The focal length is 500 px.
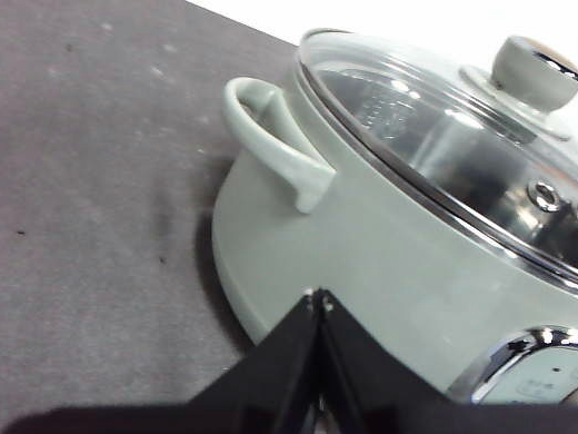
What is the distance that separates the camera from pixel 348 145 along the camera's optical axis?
20.3cm

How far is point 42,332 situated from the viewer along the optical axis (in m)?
0.23

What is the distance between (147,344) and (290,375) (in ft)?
0.59

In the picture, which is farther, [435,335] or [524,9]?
[524,9]

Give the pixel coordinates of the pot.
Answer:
[399,273]

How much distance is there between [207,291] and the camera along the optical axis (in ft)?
0.97

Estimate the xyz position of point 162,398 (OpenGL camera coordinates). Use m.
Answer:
(-0.056, -0.082, -0.233)

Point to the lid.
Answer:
(477, 160)

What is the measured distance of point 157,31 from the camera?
0.56 metres

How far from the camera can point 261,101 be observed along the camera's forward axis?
24.5cm

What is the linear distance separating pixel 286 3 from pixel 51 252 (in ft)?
1.93

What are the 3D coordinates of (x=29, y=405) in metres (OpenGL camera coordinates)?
(-0.102, -0.074, -0.207)

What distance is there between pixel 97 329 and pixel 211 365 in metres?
0.06

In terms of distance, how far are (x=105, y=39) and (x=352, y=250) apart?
1.292ft

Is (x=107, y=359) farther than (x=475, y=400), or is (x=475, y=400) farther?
(x=107, y=359)

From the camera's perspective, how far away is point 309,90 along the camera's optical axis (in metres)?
0.23

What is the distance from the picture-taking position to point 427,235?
186mm

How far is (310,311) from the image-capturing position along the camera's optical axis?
0.382 feet

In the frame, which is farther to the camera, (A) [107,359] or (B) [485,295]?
(A) [107,359]
